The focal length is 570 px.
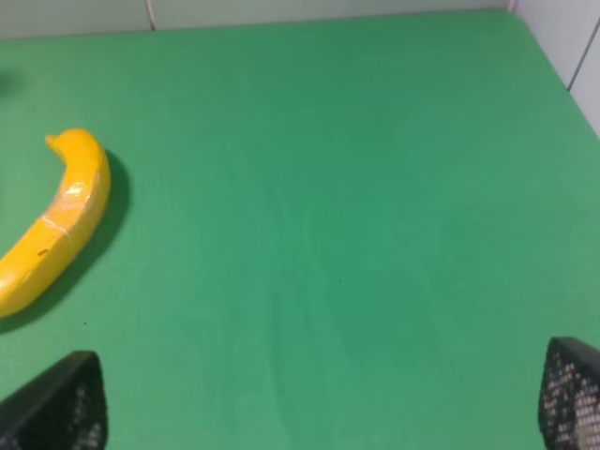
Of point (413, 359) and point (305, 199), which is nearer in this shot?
point (413, 359)

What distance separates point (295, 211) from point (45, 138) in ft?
0.81

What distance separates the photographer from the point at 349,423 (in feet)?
1.22

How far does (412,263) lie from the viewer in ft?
1.49

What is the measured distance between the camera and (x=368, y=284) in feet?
1.44

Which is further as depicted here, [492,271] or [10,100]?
[10,100]

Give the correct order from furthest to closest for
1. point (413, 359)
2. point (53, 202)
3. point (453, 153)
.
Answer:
point (453, 153), point (53, 202), point (413, 359)

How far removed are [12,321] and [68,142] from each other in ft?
0.54

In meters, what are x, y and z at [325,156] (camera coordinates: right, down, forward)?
(0.022, -0.065, 0.528)

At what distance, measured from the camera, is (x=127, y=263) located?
444 mm

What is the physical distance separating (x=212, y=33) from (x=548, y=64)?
0.37 meters

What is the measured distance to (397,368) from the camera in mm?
396

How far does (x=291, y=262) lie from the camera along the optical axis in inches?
17.70

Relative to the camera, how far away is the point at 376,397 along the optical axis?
0.38 meters

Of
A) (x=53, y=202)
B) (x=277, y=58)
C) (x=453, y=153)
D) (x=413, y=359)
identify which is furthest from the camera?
(x=277, y=58)

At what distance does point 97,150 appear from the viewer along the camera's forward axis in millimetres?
487

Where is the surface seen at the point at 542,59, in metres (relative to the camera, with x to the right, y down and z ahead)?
(0.262, -0.181, 0.629)

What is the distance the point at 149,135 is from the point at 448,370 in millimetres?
338

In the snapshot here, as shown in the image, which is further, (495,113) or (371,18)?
(371,18)

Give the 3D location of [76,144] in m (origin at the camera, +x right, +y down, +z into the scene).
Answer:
(-0.192, -0.069, 0.491)

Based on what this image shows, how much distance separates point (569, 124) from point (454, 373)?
0.31m

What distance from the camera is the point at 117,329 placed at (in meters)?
0.41

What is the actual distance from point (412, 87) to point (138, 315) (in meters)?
0.36
